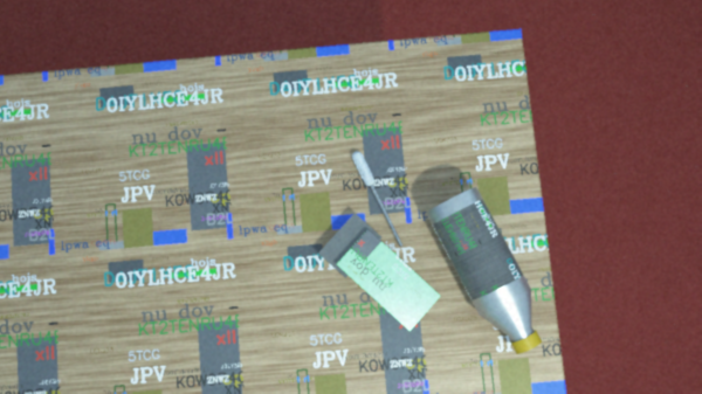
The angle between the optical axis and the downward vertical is 7°.
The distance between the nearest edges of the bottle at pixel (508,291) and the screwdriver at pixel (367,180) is 0.039 meters.
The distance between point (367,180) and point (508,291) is 0.195 meters.
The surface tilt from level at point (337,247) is 0°.
